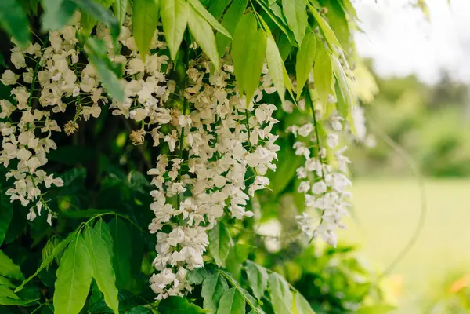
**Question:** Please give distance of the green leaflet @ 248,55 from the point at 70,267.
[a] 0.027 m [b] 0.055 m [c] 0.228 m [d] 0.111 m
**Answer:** [c] 0.228 m

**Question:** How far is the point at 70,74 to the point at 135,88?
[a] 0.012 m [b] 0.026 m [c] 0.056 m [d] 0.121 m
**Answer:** [c] 0.056 m

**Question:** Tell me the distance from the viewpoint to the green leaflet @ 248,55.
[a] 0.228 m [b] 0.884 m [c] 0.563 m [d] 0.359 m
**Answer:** [c] 0.563 m

